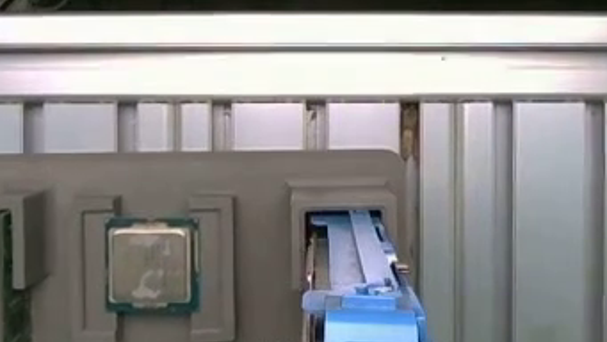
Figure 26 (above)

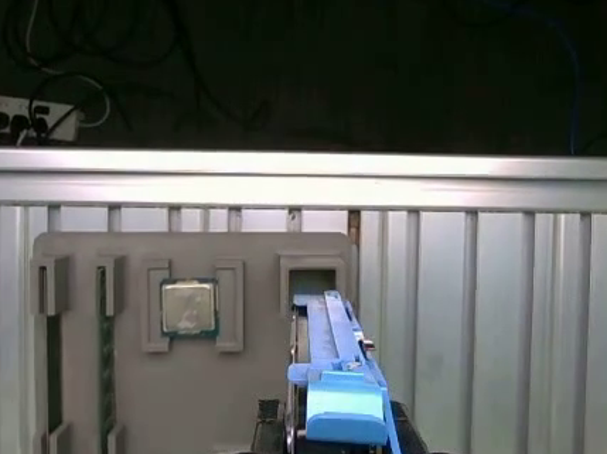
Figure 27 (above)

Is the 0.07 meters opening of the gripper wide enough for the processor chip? Yes.
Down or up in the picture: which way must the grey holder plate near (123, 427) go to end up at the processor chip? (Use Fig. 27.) Up.
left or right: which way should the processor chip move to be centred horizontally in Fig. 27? Right.
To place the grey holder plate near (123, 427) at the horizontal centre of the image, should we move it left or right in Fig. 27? Right.
